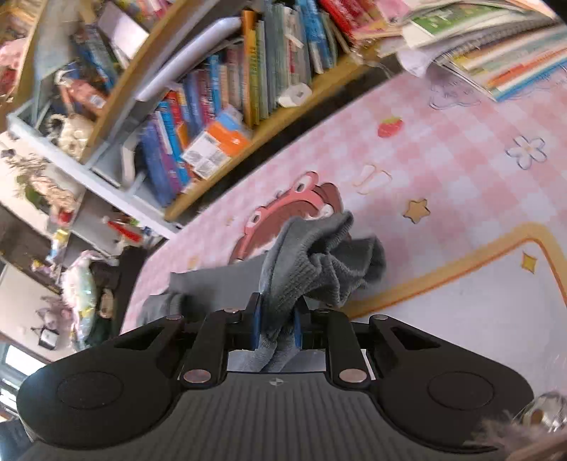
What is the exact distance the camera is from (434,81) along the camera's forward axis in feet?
0.865

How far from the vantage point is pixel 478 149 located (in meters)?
0.182

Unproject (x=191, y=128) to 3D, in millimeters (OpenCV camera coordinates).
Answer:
(-182, -242, 536)

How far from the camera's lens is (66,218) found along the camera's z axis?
738mm

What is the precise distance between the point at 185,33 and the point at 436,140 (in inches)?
19.62

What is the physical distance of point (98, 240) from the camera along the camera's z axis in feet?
2.911

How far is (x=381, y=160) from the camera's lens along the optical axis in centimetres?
27.2

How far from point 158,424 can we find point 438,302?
0.182 metres

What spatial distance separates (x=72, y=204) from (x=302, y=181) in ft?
2.198

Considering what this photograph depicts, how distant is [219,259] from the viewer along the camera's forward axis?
42.1 centimetres

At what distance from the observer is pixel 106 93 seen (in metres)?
0.441

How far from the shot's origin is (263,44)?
39.1cm

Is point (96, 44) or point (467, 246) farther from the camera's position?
point (96, 44)

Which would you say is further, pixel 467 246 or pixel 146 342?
pixel 467 246

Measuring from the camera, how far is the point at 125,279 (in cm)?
73.7

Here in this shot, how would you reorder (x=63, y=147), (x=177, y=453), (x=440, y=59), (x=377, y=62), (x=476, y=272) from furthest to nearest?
(x=63, y=147) > (x=377, y=62) > (x=440, y=59) > (x=476, y=272) > (x=177, y=453)

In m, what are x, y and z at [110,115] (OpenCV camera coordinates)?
(-0.355, -0.264, 0.452)

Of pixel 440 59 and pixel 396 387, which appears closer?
pixel 396 387

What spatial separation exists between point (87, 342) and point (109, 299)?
176 millimetres

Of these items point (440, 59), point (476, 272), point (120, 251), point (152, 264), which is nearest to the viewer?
point (476, 272)

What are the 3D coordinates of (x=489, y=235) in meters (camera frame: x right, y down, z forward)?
(0.158, -0.001, 0.148)

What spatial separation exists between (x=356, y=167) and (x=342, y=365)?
0.276 m

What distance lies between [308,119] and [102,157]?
560mm
